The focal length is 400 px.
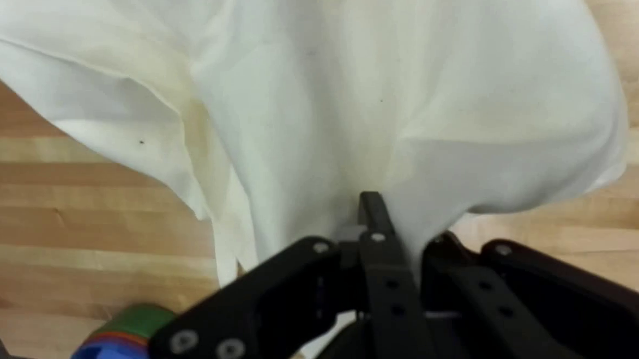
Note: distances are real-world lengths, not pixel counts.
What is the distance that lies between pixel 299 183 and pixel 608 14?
0.213m

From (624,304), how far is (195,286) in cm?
39.4

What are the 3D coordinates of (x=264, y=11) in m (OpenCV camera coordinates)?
(-0.026, -0.079, 0.187)

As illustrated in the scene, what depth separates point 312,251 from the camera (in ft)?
0.380

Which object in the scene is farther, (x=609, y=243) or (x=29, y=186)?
(x=29, y=186)

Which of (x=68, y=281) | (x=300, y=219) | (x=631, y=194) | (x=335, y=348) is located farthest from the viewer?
(x=68, y=281)

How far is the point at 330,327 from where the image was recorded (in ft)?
0.402

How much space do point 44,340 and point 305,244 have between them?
0.578 metres

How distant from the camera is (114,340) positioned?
38.7cm

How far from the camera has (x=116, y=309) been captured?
0.467 metres

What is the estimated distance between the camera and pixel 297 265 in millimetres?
109

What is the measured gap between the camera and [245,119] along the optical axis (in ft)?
0.617

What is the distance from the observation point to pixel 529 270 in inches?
4.35

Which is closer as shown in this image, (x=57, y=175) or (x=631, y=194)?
(x=631, y=194)

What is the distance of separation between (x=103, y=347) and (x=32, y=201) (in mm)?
169

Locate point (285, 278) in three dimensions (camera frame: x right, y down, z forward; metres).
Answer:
(-0.009, 0.026, 0.104)

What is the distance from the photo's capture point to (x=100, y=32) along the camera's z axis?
0.202 m

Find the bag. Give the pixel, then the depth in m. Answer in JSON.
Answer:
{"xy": [302, 116], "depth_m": 0.186}
